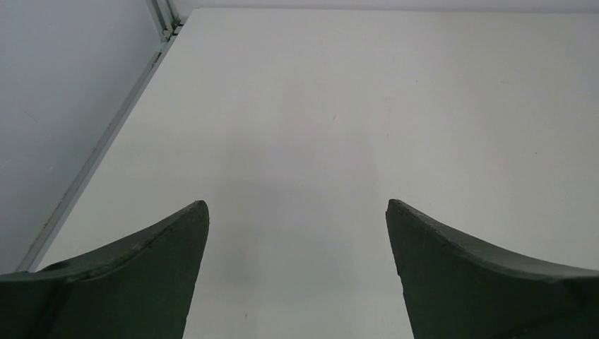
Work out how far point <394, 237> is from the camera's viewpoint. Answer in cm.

14.0cm

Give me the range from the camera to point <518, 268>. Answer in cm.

6.9cm

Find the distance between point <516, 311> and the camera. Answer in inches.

2.4in

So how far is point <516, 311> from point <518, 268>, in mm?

12mm

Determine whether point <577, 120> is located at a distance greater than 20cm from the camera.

yes

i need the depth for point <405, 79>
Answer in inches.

15.0in

